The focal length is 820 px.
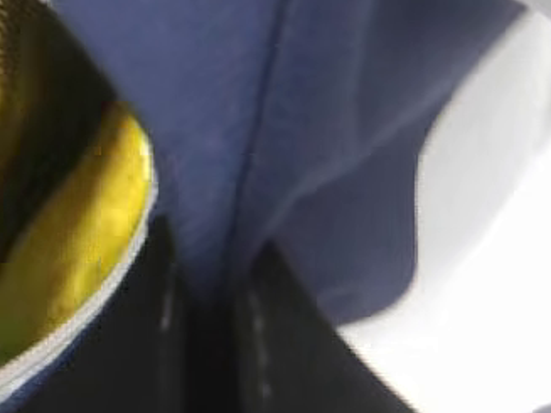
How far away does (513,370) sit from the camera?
0.35 meters

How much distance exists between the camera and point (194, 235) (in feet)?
0.34

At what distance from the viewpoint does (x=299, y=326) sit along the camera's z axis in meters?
0.09

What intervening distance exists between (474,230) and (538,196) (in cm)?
2.9

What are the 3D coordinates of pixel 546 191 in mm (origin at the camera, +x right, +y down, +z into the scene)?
(109, -7, 345)

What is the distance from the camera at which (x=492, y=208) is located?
1.139 feet

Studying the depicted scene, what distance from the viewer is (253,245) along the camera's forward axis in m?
0.10

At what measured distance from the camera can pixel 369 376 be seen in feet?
0.27

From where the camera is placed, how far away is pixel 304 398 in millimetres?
77

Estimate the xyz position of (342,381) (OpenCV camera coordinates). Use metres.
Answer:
(0.006, 0.016, 0.080)

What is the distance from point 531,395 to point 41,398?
307mm

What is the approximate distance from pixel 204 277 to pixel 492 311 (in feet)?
0.90

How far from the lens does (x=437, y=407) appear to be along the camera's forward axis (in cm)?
36.5

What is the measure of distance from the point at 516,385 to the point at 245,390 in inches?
11.65

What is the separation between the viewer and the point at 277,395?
3.05 inches

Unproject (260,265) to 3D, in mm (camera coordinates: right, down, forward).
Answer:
(-2, 7, 102)

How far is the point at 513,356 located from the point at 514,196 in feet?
0.21
